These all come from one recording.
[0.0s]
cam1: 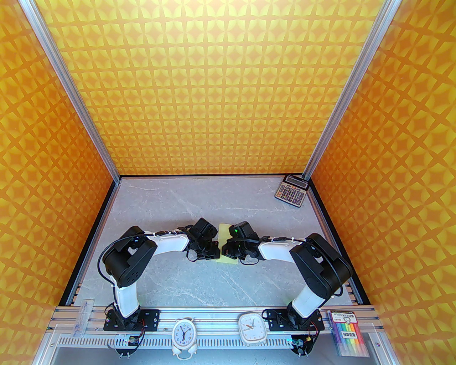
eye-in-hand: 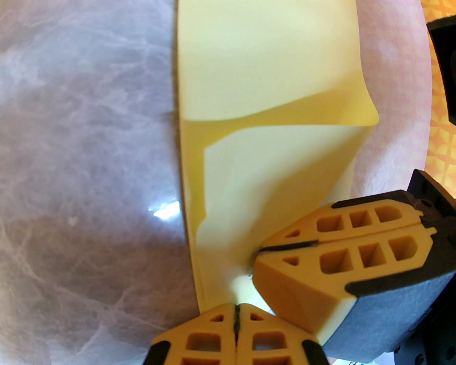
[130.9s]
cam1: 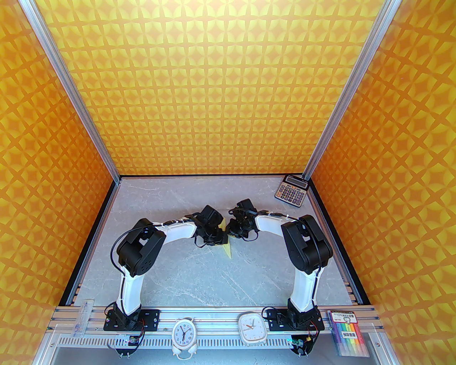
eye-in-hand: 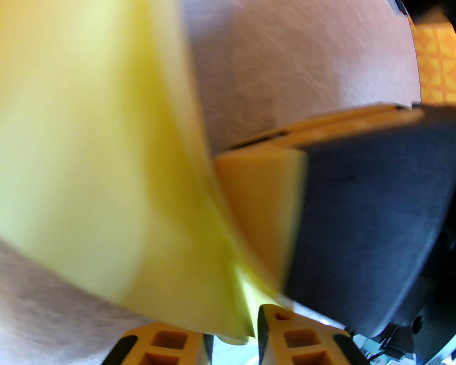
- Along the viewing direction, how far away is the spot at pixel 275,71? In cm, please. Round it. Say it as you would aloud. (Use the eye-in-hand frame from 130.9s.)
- Nine centimetres
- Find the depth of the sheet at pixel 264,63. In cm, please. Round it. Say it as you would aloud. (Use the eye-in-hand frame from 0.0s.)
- Six centimetres
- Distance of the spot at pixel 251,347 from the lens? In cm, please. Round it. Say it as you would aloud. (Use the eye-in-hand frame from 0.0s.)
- Six centimetres
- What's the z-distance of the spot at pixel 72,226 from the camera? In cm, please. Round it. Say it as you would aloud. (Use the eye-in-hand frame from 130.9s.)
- Six centimetres
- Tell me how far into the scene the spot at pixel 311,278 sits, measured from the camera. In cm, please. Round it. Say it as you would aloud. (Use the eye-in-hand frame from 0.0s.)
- Six centimetres
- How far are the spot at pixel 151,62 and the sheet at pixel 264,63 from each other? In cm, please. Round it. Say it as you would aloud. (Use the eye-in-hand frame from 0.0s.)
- Three centimetres
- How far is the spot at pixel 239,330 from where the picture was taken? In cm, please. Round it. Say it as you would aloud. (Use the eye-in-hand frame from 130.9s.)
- Nine centimetres
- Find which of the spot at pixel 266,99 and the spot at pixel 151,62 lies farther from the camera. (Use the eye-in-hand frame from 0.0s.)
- The spot at pixel 266,99
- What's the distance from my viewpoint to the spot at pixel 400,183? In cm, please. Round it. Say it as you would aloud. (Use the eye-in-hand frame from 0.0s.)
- Twenty-two centimetres
